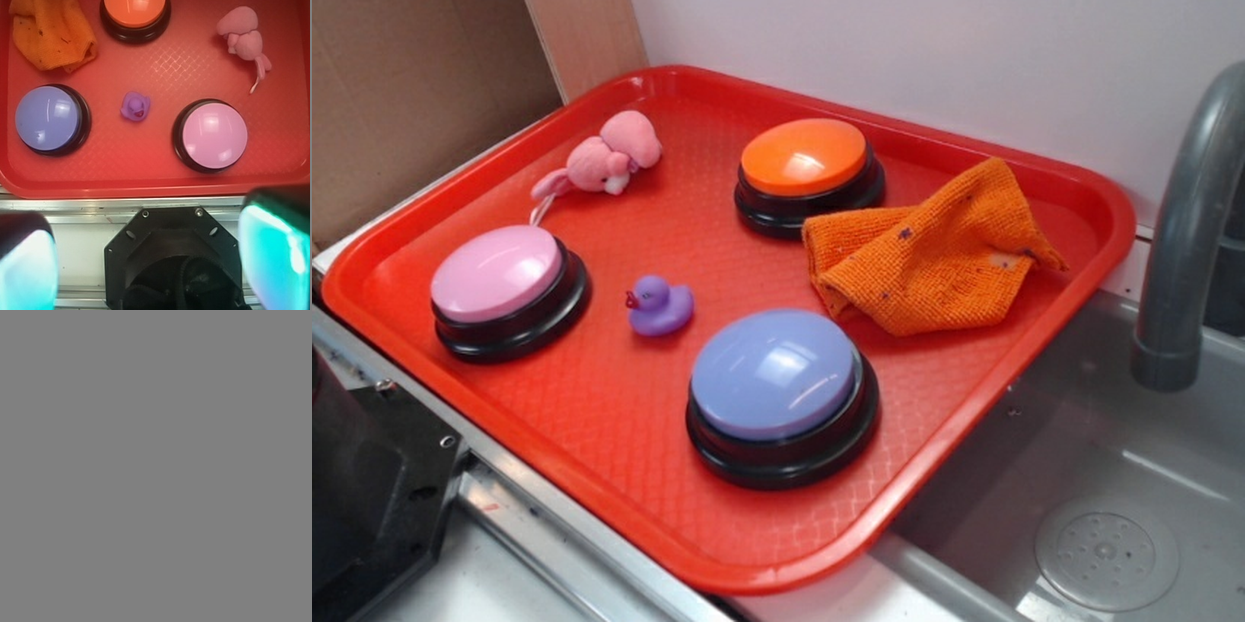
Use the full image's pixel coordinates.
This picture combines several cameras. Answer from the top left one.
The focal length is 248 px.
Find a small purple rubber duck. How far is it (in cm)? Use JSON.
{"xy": [136, 105], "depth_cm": 27.8}
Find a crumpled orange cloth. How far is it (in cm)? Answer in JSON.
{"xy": [49, 24], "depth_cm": 27.0}
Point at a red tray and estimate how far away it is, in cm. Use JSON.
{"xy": [162, 176], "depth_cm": 30.0}
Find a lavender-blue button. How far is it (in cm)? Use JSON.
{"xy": [49, 119], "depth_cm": 26.9}
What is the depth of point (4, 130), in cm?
30.0
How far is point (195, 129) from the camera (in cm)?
26.9
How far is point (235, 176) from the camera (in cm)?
30.0
